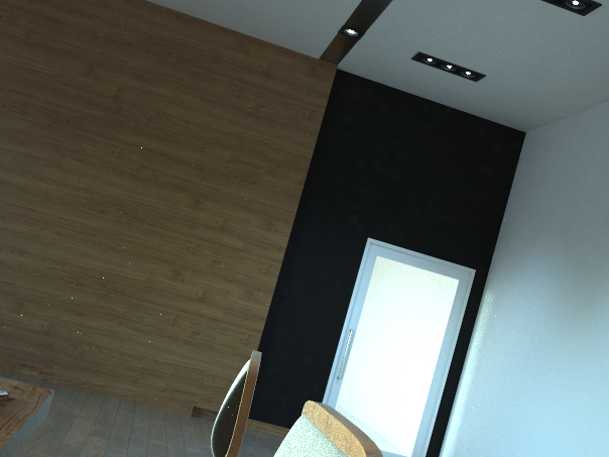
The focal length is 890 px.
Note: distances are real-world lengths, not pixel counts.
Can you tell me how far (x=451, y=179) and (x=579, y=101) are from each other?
173cm

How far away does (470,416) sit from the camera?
8.57 meters

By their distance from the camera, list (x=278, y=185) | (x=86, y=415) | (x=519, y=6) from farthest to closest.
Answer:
(x=278, y=185), (x=86, y=415), (x=519, y=6)

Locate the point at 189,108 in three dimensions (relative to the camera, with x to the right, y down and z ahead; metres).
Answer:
(-1.11, -1.15, 8.75)

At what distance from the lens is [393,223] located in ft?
29.9

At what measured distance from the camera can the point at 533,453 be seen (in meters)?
7.03

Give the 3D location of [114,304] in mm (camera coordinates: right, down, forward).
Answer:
(-1798, 721, 8541)

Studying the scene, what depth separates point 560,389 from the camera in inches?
273

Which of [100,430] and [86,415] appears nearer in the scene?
[100,430]

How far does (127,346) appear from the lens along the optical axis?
8.54 metres

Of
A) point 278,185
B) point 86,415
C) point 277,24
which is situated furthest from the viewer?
point 278,185

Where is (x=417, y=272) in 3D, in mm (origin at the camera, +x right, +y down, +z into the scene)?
(1172, 459, 9164)

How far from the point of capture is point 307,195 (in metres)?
8.99

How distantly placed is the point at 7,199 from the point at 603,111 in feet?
17.8

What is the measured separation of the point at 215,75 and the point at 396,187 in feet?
6.95

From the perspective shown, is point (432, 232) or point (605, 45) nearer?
point (605, 45)

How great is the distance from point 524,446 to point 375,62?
379 centimetres

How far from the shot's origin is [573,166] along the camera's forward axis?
314 inches

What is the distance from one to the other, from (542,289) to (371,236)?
1.96 meters

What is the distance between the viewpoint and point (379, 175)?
9124 millimetres

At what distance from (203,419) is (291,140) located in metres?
2.86

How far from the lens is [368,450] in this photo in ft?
2.75

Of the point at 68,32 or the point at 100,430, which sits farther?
the point at 68,32
